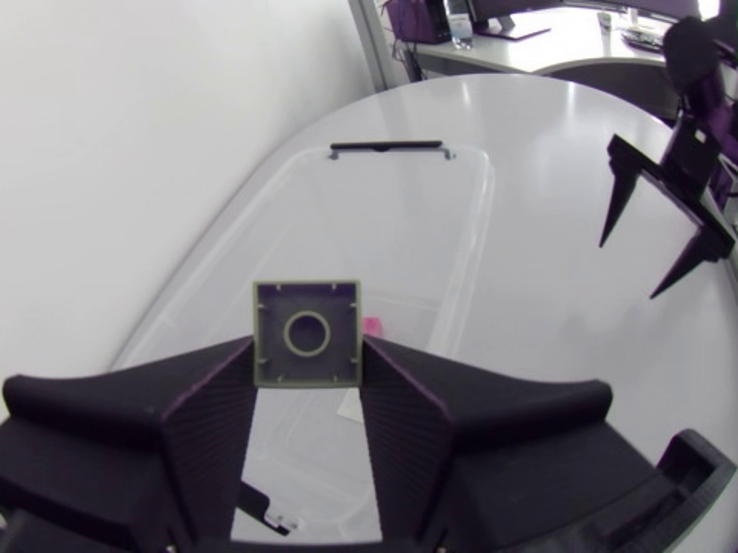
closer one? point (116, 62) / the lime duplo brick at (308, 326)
the lime duplo brick at (308, 326)
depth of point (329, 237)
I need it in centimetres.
37.3 centimetres
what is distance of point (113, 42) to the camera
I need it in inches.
13.4 inches
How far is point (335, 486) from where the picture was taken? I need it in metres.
0.275 metres
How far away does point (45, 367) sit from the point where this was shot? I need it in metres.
0.314 metres
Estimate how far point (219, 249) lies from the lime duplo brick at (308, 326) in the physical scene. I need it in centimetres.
18.1 centimetres
